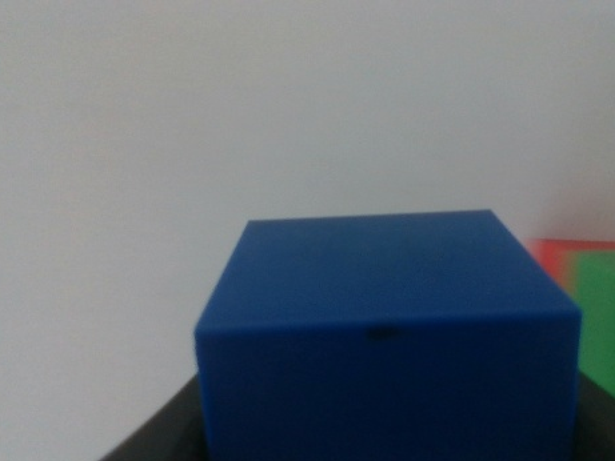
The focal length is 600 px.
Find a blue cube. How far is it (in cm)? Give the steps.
Position in the image: (388, 328)
Endpoints: (196, 345), (578, 345)
Apparent span = 578 - 196 = 382 px
Actual span: about 5.4 cm
Depth = focal length * actual span / apparent span = 600 * 5.4 / 382 = 8.5 cm
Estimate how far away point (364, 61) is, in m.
0.26
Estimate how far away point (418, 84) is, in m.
0.26
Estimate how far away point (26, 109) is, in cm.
25.8
